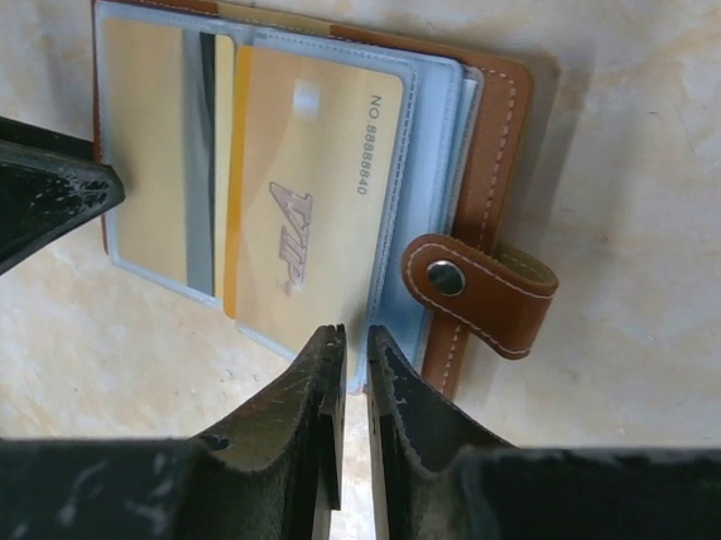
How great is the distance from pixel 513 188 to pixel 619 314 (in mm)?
41

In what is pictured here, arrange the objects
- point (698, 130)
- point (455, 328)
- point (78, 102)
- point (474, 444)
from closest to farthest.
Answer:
point (474, 444)
point (698, 130)
point (455, 328)
point (78, 102)

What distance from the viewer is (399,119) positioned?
0.424ft

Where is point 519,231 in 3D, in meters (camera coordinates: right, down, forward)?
(0.042, -0.010, 0.142)

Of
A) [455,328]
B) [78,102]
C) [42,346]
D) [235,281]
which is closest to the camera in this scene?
[455,328]

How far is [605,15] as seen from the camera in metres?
0.117

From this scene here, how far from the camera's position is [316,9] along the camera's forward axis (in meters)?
0.151

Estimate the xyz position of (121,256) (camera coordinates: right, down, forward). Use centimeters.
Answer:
(-9.0, -0.5, 20.7)

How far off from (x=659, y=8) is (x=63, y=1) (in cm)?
19.9

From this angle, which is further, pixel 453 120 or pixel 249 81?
pixel 249 81

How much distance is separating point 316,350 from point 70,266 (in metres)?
0.184

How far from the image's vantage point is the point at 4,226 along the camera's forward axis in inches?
6.51

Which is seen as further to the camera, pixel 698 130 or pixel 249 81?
pixel 249 81

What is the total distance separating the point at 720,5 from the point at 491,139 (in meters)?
0.051

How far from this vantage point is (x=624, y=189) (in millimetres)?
126

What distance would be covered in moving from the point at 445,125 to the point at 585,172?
0.036m

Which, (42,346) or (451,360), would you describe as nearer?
(451,360)

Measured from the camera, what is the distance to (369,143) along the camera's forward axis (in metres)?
0.135

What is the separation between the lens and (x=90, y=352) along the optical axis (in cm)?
27.0

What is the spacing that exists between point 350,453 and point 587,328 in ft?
0.330

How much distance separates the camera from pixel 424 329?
146 millimetres

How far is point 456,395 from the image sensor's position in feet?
0.554

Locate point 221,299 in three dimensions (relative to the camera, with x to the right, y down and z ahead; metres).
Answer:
(-0.046, 0.010, 0.184)
